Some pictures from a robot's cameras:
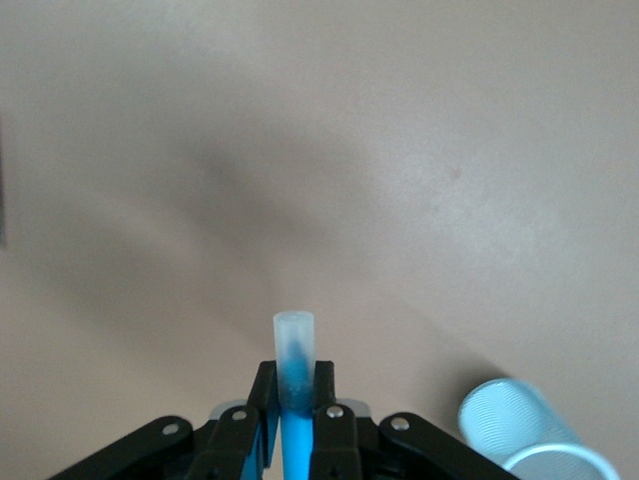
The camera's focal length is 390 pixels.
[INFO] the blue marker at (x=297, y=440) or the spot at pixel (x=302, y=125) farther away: the spot at pixel (x=302, y=125)
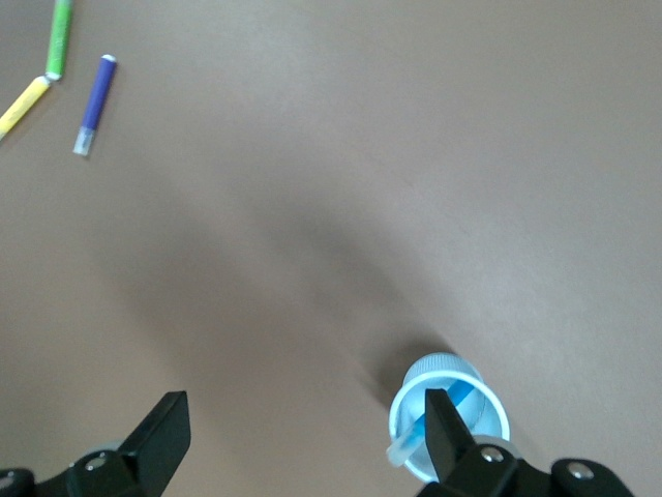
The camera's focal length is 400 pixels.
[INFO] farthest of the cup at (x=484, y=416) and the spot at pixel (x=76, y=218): the spot at pixel (x=76, y=218)
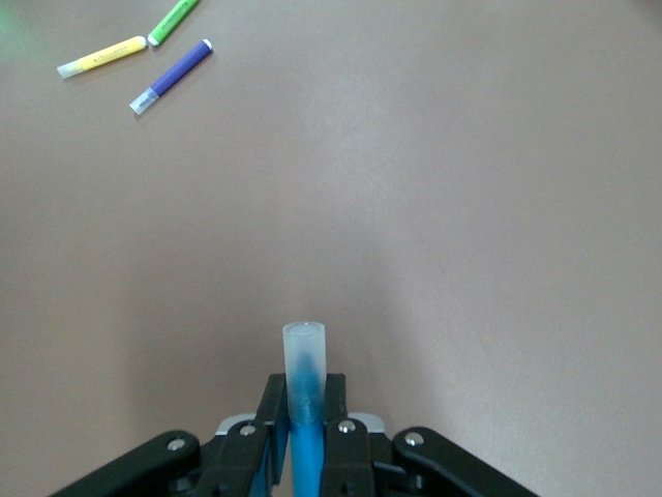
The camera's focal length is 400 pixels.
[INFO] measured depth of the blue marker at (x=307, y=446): 14.7 cm
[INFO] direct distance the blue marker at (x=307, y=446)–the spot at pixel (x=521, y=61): 43.6 cm
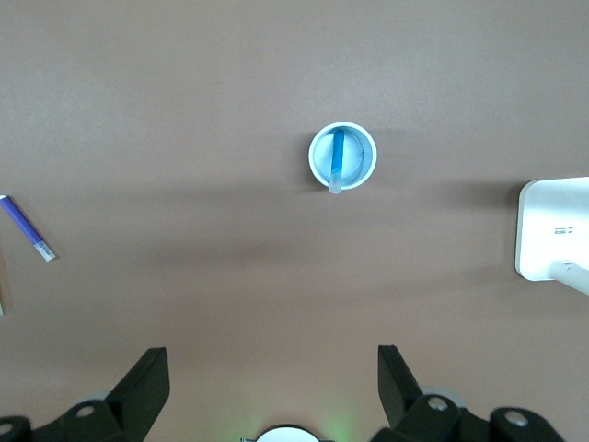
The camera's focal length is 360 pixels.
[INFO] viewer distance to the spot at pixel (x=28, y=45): 54.7 cm
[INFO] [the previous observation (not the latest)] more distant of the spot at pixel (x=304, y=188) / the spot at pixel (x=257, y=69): the spot at pixel (x=257, y=69)
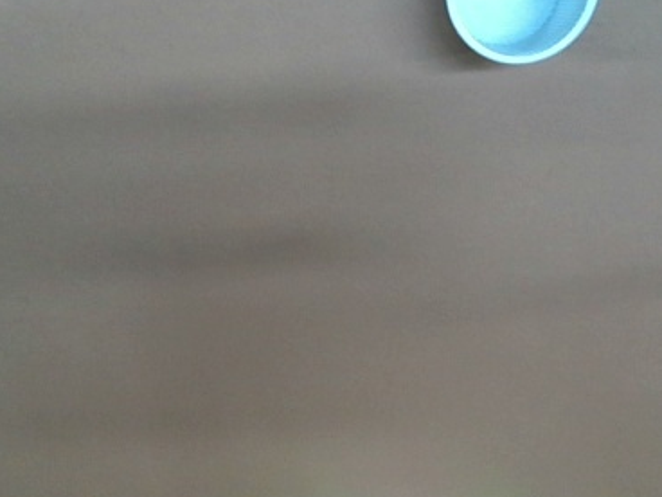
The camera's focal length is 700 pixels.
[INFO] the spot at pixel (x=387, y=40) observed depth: 52.7 cm
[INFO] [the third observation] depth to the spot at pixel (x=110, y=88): 53.7 cm
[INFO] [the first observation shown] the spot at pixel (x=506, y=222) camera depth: 33.5 cm
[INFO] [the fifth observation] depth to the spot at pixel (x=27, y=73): 56.6 cm
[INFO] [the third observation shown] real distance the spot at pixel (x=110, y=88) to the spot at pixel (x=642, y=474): 68.7 cm
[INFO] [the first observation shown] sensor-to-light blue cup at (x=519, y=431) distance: 29.2 cm
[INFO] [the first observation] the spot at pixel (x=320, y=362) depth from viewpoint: 15.7 cm
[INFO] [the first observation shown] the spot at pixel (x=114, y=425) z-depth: 41.1 cm
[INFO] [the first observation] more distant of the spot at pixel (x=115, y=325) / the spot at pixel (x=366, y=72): the spot at pixel (x=115, y=325)
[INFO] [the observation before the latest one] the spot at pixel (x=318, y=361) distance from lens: 65.8 cm
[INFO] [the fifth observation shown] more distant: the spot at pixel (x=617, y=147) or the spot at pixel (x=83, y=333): the spot at pixel (x=83, y=333)
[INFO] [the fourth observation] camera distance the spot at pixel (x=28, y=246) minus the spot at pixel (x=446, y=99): 8.2 cm
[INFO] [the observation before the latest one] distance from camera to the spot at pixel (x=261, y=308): 63.7 cm
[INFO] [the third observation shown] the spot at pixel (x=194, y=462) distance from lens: 10.8 cm
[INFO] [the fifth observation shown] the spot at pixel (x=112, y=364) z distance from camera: 65.6 cm
